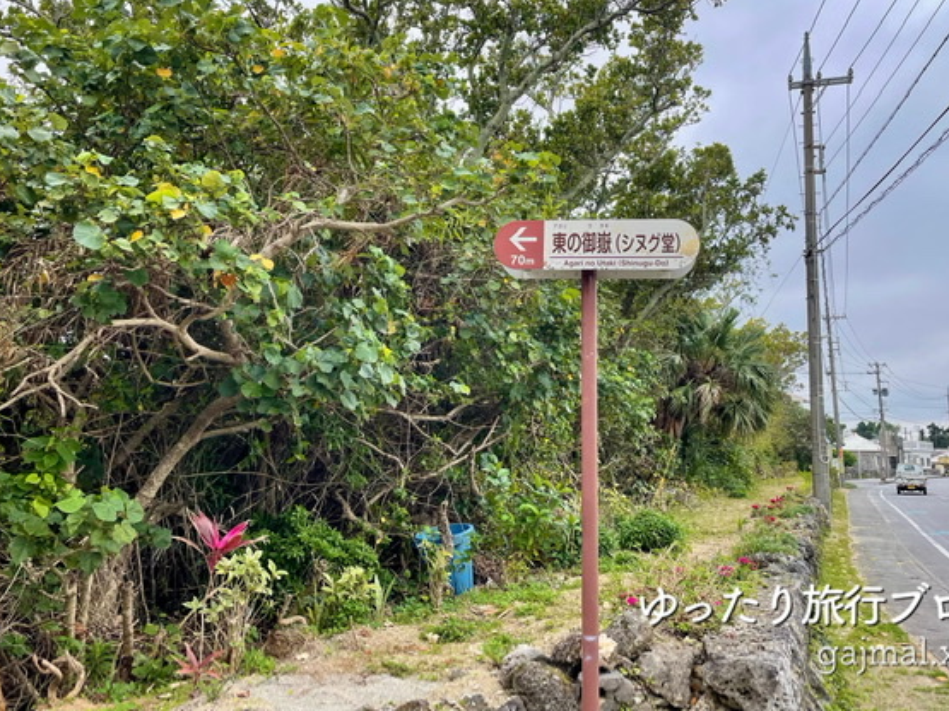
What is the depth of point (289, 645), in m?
5.156
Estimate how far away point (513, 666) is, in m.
4.316
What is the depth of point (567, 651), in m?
4.324
